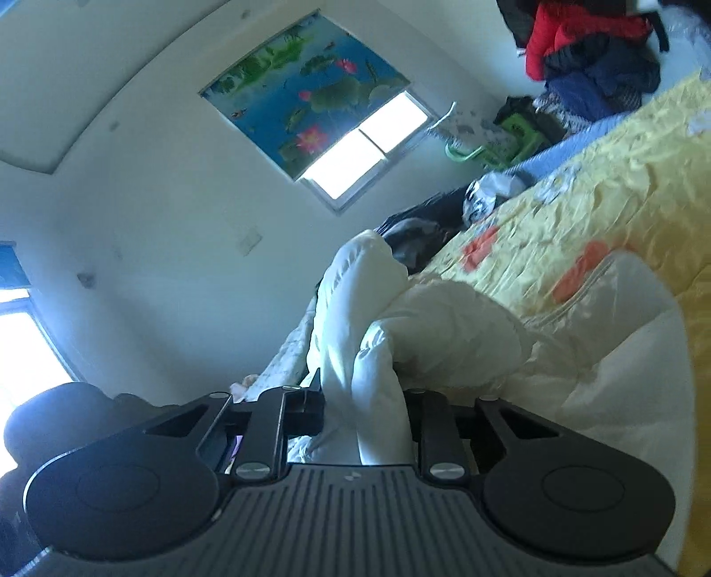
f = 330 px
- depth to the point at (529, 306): 1.0ft
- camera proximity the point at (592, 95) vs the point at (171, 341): The point at (592, 95)
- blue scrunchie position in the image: No blue scrunchie in view
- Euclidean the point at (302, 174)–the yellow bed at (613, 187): 6.9ft
